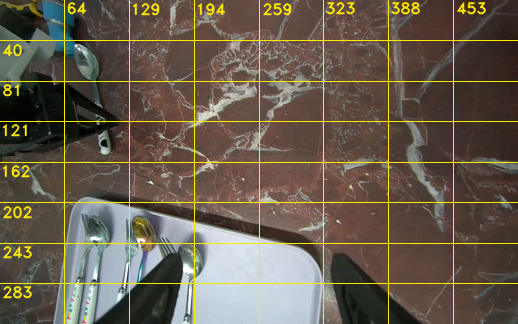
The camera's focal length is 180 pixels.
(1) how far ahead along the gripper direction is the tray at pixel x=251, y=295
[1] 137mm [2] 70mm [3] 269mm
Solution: 2
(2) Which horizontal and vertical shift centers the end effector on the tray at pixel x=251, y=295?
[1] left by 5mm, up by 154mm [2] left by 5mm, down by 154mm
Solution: 2
